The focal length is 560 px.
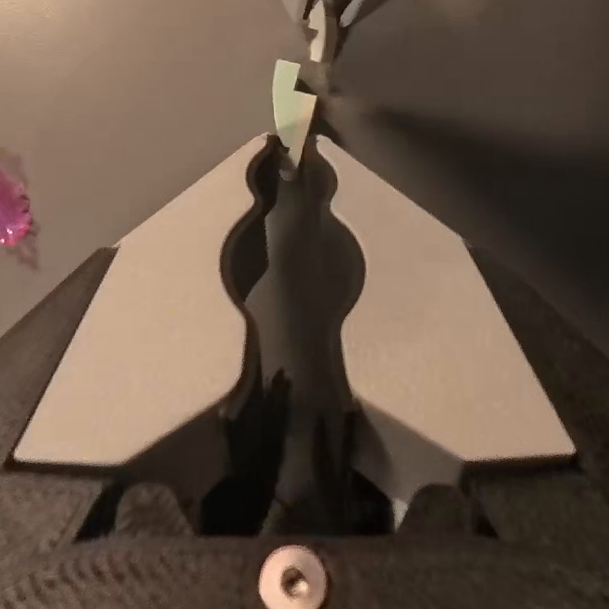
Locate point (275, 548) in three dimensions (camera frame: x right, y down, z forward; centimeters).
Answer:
(-0.3, 2.2, 5.8)

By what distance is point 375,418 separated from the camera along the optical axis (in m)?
0.073

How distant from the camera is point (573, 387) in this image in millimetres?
76

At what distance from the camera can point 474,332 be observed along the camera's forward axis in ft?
0.273

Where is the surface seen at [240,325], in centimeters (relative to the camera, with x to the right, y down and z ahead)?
(-0.9, 0.2, 8.3)

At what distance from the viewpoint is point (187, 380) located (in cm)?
7.6

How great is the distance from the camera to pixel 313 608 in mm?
58

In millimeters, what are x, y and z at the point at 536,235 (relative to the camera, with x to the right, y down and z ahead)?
(62, -20, 149)

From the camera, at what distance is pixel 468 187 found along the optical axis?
0.149 metres

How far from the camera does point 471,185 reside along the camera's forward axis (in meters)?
0.149

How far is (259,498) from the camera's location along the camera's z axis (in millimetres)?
145

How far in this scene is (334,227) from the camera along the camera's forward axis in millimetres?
103
